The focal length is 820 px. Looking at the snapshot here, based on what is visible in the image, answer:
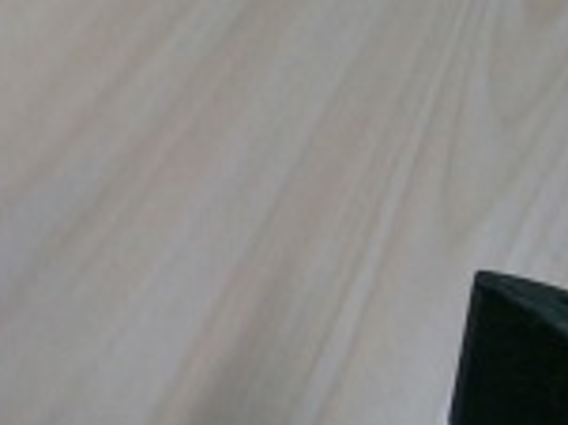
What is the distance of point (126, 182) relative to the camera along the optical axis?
172mm

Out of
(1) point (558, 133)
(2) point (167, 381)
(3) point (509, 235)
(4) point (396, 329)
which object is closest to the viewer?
(2) point (167, 381)

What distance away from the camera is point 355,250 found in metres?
0.179

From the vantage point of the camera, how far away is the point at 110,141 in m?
0.177

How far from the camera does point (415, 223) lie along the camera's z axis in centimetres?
18.8

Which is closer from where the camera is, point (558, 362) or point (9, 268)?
point (558, 362)

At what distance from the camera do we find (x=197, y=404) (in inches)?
5.85

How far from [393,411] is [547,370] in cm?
7.4

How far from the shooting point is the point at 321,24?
217mm

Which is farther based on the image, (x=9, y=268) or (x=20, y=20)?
(x=20, y=20)

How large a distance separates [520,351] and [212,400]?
0.233 ft

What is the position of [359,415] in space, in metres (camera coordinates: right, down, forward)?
(0.013, 0.038, 0.157)

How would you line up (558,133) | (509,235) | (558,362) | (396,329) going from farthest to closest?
(558,133) > (509,235) > (396,329) > (558,362)

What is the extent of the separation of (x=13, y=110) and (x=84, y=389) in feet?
0.220

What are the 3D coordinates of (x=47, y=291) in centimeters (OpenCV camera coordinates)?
(-4.5, 1.5, 15.2)

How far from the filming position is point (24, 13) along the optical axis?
191 mm

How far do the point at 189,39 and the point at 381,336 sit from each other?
8.5 cm

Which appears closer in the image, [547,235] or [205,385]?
[205,385]

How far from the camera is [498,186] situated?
7.93 inches

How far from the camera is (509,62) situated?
22.8 centimetres

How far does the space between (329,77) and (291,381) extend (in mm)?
81

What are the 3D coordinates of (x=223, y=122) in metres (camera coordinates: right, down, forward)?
(-0.014, -0.020, 0.189)
